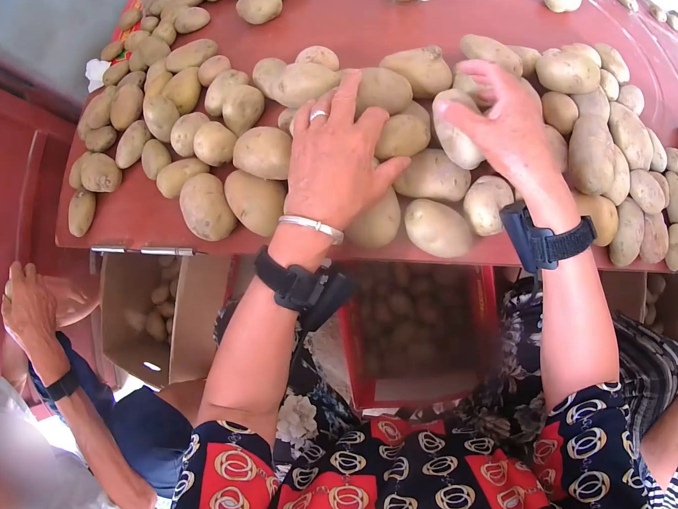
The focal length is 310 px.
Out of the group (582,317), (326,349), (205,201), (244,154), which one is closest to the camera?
(582,317)

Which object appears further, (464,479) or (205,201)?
(205,201)

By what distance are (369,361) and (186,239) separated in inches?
17.89

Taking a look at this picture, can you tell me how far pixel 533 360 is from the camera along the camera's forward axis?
0.271 m

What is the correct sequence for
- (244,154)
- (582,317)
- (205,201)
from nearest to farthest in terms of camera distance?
(582,317), (244,154), (205,201)

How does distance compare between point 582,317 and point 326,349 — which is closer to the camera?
point 582,317

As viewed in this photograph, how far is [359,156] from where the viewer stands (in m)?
0.234

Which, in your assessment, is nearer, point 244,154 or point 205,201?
point 244,154

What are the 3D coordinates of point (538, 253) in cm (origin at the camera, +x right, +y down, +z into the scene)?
(16.4, -0.1, 21.7)

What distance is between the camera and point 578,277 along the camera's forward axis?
0.192m

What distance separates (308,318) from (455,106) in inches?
9.29

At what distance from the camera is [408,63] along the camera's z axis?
0.286 meters

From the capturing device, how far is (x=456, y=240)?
0.291 m

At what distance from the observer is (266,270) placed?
0.826 feet

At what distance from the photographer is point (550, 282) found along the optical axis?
218 millimetres

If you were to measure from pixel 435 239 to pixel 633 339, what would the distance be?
0.418 m

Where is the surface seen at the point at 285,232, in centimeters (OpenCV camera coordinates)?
(-4.3, -1.8, 24.9)

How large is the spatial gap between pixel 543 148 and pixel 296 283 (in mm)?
223

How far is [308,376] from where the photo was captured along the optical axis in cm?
34.8

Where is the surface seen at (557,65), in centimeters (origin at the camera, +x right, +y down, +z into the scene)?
(25.3, -23.4, 24.9)

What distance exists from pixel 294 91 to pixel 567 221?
0.287m

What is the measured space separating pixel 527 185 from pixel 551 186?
0.063 ft

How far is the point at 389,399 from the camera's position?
51.0 centimetres
